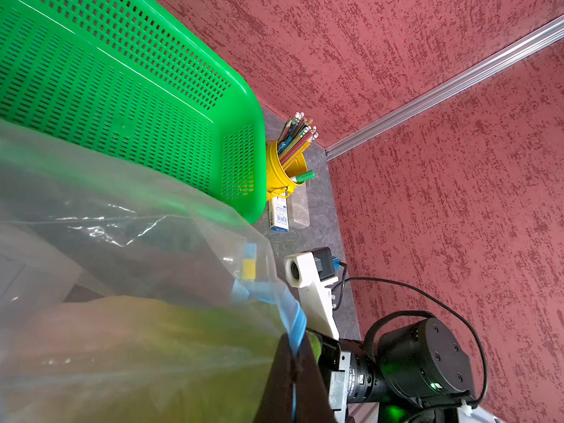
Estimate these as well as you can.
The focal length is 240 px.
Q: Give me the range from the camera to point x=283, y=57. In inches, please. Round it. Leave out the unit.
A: 22
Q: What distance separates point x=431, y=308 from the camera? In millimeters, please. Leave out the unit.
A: 647
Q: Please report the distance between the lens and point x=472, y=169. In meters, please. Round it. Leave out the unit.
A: 0.63
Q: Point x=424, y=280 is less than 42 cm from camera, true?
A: Nope
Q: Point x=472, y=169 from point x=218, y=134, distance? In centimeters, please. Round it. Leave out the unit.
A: 67
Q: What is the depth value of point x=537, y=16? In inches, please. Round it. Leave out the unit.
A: 21
